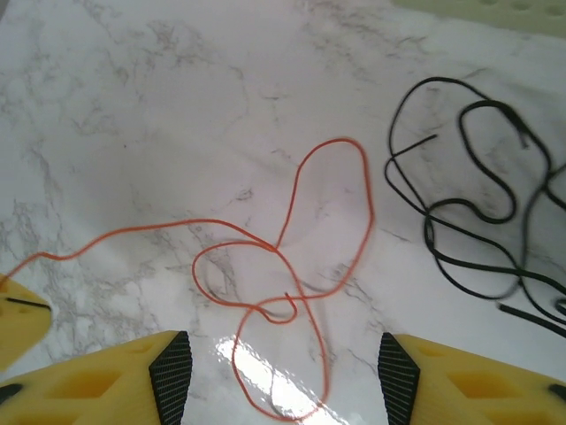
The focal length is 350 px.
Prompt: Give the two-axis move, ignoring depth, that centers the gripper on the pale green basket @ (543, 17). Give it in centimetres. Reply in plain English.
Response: Approximately 12.2 centimetres to the right and 8.5 centimetres up.

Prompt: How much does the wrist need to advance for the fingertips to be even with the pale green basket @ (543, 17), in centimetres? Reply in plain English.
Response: Estimated 12.2 centimetres.

